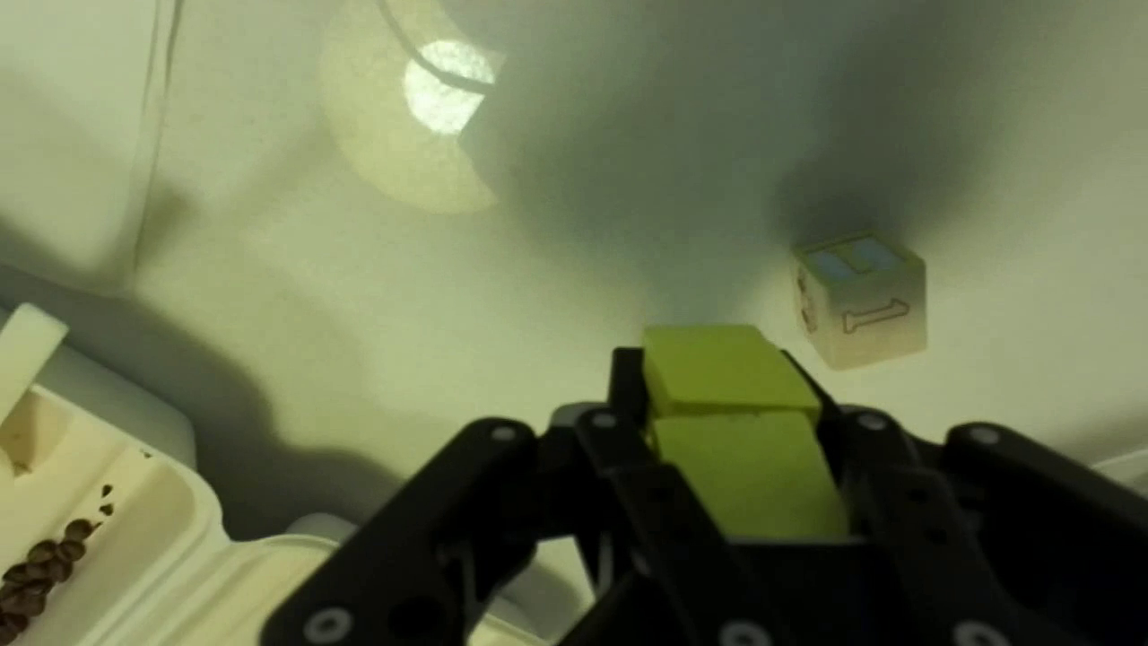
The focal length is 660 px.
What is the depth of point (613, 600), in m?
0.085
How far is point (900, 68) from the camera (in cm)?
18.6
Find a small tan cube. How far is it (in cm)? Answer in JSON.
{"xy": [860, 305], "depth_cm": 19.0}
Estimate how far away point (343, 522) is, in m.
0.245
